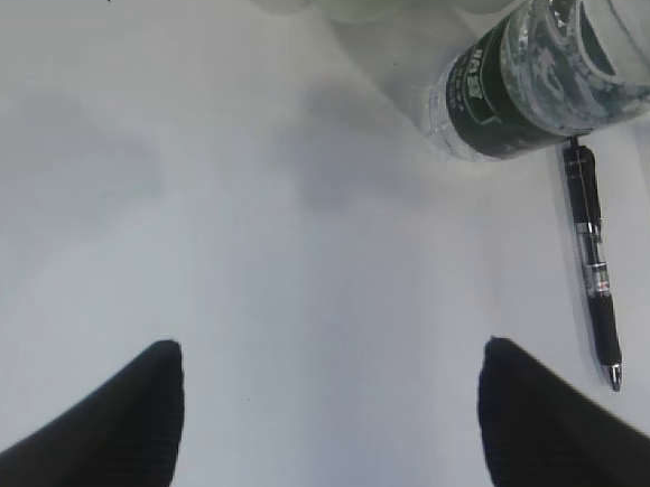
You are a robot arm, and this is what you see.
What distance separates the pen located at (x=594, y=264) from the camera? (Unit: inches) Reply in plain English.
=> Looking through the camera, the pen located at (x=594, y=264) is about 12.1in away.
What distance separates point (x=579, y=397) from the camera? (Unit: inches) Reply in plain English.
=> Looking through the camera, point (x=579, y=397) is about 3.7in away.
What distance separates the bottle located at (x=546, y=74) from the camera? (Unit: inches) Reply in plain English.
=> Looking through the camera, the bottle located at (x=546, y=74) is about 7.5in away.
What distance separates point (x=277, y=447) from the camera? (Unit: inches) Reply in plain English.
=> Looking through the camera, point (x=277, y=447) is about 11.0in away.
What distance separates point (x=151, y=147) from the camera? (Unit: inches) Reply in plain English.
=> Looking through the camera, point (x=151, y=147) is about 10.5in away.
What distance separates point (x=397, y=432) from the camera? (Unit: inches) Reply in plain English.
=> Looking through the camera, point (x=397, y=432) is about 11.5in away.
